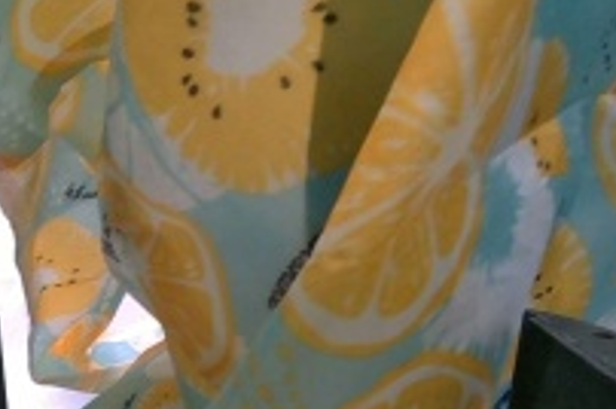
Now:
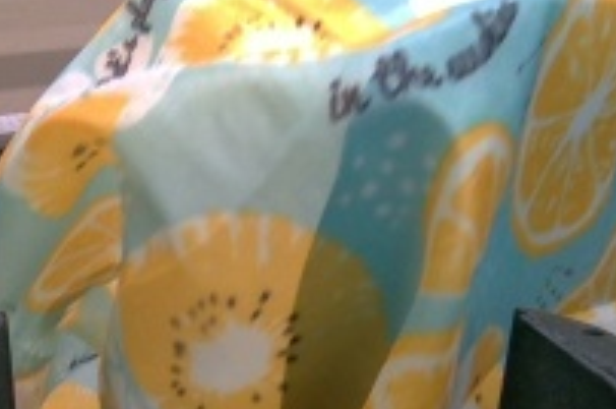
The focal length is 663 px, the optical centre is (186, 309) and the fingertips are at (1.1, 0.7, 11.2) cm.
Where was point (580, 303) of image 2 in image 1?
out of view
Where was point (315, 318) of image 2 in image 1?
out of view
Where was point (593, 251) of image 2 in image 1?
out of view
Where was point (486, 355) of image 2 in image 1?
[547, 86]
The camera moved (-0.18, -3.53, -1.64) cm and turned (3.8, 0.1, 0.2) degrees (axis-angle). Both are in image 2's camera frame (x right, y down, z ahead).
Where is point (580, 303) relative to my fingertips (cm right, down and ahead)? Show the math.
Match in image 1: out of view, so can't triangulate
Estimated depth ≈ 14.9 cm
Right of the camera = (x - centre x) · depth / focal length = (580 - 186) · 14.9 / 663 = 8.9 cm
Down from the camera = (y - centre y) · depth / focal length = (303 - 309) · 14.9 / 663 = -0.1 cm
From the fingertips = (right, down, depth) - fingertips = (8.9, -0.1, 14.9) - (1.1, 0.7, 11.2) = (7.8, -0.8, 3.7) cm
Would the fingertips close on that exact spot? no
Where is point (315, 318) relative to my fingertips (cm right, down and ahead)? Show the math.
Match in image 1: out of view, so can't triangulate
Estimated depth ≈ 9.4 cm
Right of the camera = (x - centre x) · depth / focal length = (315 - 186) · 9.4 / 663 = 1.8 cm
Down from the camera = (y - centre y) · depth / focal length = (318 - 309) · 9.4 / 663 = 0.1 cm
From the fingertips = (right, down, depth) - fingertips = (1.8, 0.1, 9.4) - (1.1, 0.7, 11.2) = (0.7, -0.6, -1.8) cm
Would the fingertips close on that exact spot? maybe
